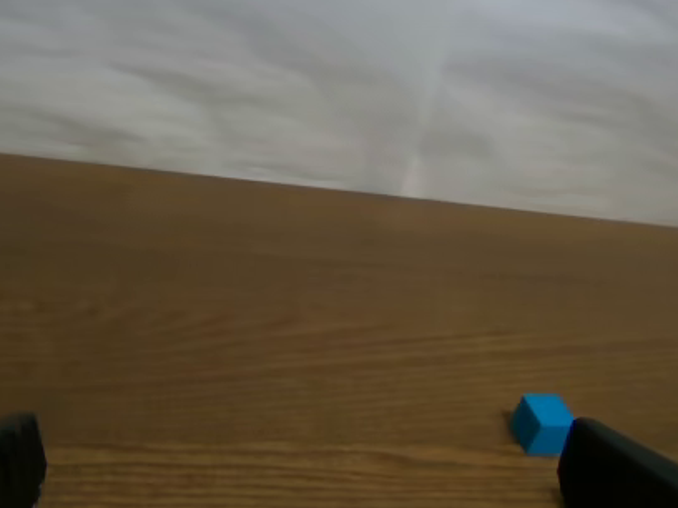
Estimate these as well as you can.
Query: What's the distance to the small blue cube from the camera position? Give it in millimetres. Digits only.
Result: 331
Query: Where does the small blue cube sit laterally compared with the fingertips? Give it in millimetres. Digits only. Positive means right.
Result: 141
